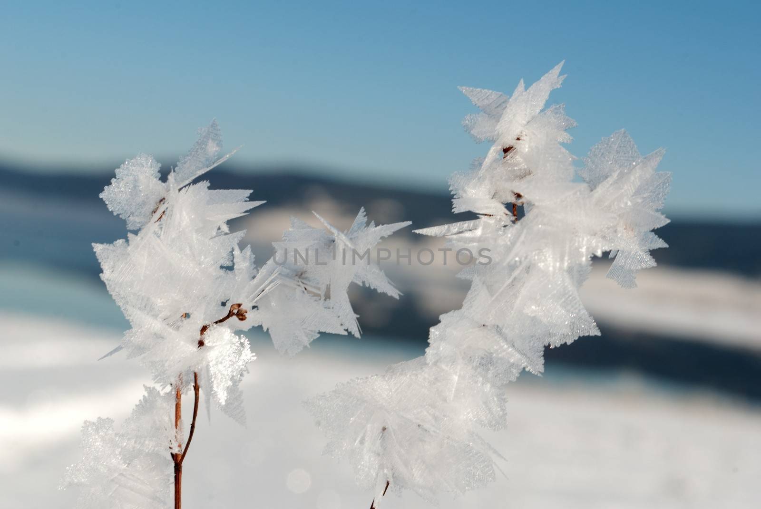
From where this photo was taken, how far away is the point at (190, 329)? Close to 24.0cm.
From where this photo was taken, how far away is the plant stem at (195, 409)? Close to 24.5cm.
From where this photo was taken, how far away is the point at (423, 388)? Close to 24.2cm.
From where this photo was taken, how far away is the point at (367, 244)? Close to 24.5cm.
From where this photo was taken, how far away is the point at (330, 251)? Close to 25.0cm.
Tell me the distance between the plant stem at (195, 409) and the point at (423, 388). Estimated: 5.7cm.
